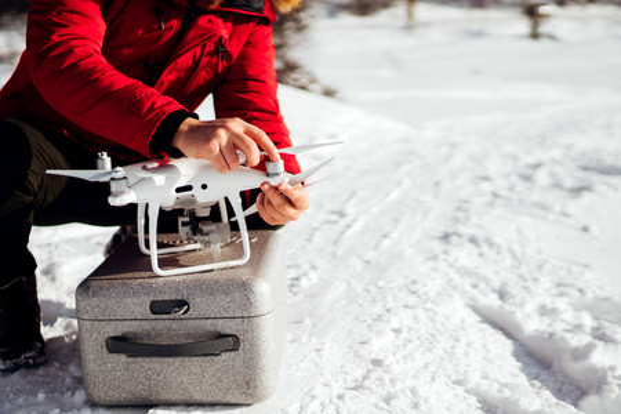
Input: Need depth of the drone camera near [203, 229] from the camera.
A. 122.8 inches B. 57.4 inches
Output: B
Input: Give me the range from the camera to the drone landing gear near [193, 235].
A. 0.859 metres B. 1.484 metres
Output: B
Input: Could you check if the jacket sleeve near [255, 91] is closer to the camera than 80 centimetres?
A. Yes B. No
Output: B
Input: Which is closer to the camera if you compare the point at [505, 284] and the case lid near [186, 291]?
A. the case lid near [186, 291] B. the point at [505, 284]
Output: A
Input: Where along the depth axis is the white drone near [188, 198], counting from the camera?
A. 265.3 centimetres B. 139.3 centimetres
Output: B
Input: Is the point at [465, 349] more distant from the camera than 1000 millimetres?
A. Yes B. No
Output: A
